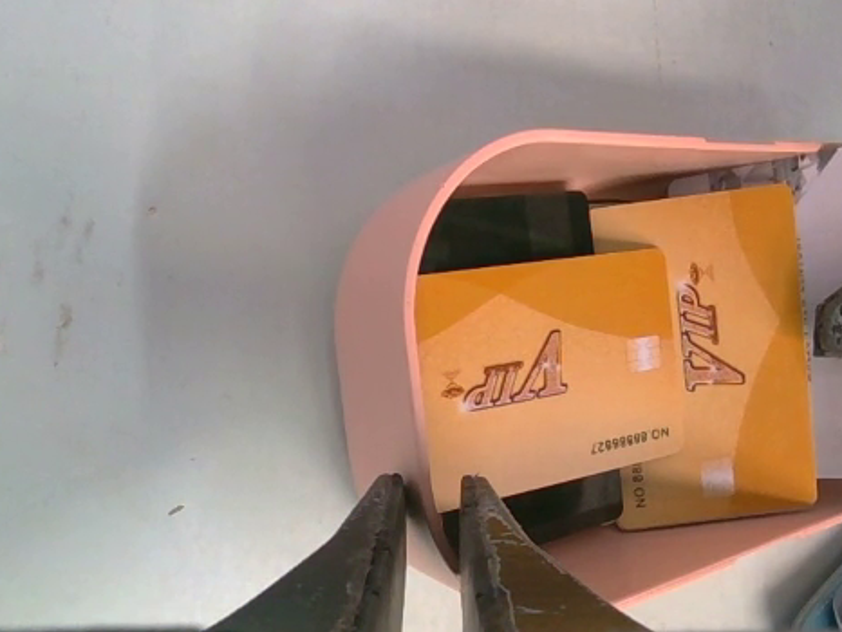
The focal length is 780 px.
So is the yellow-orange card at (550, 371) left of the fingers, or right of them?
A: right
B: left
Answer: A: right
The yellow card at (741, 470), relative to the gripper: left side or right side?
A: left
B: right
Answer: B: right
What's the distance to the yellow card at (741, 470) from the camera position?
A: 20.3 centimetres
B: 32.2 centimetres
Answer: A: 20.3 centimetres
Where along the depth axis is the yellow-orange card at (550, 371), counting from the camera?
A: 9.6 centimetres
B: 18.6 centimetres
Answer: B: 18.6 centimetres
